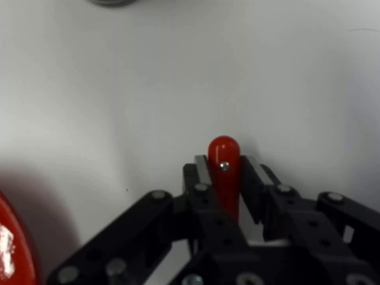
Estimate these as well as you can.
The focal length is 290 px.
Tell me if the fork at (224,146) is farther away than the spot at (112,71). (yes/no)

no

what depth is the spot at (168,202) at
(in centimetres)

11.7cm

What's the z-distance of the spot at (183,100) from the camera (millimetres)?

192mm

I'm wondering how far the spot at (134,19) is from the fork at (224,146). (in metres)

0.114m

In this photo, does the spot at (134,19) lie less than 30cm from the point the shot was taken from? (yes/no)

yes

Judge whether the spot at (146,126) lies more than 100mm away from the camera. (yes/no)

yes

